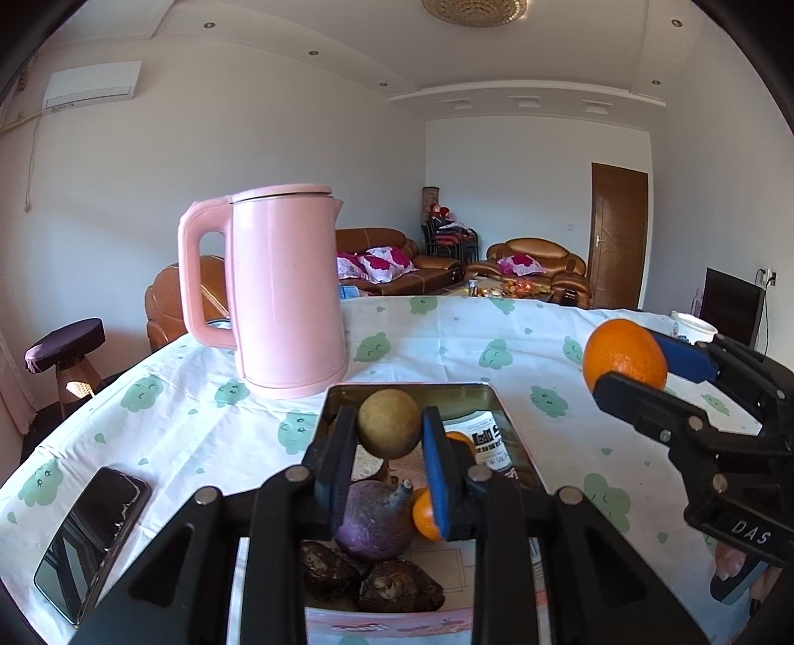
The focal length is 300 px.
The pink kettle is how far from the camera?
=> Approx. 0.310 m
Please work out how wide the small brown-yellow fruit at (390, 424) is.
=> Approx. 0.023 m
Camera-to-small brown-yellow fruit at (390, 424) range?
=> Approx. 0.105 m
